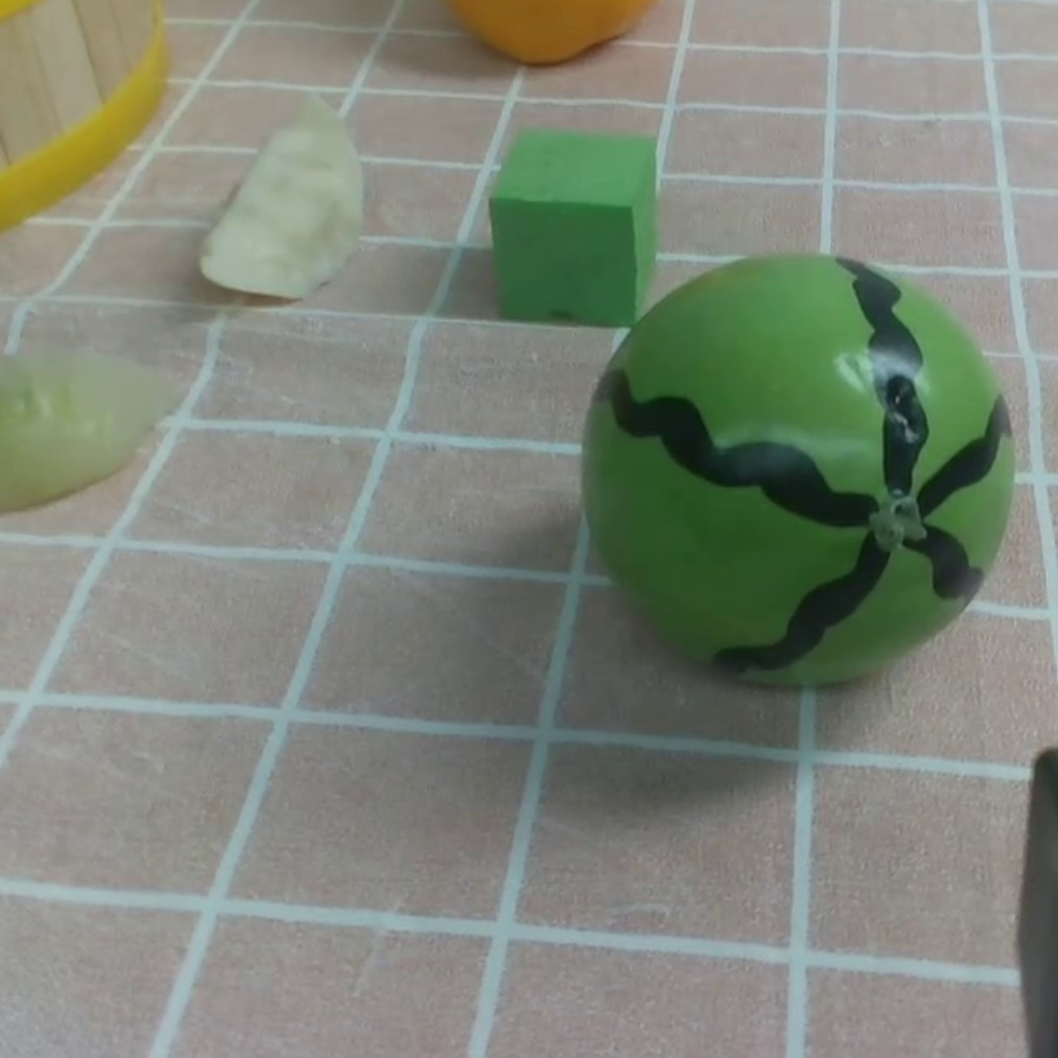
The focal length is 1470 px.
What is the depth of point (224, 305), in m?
0.370
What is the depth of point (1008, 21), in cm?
48.1
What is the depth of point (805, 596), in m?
0.235
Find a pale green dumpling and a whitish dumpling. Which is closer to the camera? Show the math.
Pale green dumpling: pixel (21, 427), depth: about 30.9 cm
Whitish dumpling: pixel (281, 240), depth: about 38.0 cm
Comparison: 30.9 < 38.0
Answer: pale green dumpling
